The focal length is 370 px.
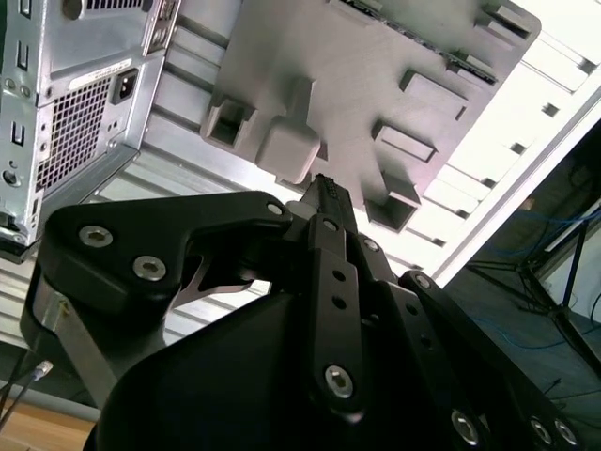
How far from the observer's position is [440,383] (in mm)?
74

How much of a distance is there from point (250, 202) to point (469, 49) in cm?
26.6

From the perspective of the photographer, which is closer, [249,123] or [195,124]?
[249,123]

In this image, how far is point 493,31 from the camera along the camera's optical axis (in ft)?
0.88

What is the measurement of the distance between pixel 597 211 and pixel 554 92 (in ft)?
3.15

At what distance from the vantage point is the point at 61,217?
7.7cm

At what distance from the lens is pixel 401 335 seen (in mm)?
86

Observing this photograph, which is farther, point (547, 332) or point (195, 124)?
point (547, 332)

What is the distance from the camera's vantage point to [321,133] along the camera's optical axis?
1.093 feet

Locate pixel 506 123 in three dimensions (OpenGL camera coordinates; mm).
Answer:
(185, 88, -329)

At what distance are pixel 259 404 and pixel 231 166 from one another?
1.039 feet

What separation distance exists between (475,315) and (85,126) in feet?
5.45

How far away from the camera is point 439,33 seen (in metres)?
0.29

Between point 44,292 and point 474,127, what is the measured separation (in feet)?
1.13

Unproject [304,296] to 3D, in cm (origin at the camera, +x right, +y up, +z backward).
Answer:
(0.1, -1.8, -9.1)

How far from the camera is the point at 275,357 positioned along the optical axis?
0.239 ft

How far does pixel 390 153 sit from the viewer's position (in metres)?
0.34

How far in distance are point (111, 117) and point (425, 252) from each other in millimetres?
330

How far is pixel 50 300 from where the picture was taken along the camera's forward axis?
7.9cm

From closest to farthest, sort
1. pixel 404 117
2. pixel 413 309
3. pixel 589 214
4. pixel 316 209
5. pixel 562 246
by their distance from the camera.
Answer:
pixel 413 309 → pixel 316 209 → pixel 404 117 → pixel 589 214 → pixel 562 246

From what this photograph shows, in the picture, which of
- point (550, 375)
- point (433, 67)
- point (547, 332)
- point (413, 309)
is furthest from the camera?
point (550, 375)

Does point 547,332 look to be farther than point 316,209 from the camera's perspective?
Yes

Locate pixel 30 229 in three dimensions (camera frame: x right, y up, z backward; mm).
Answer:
(-152, -4, -207)
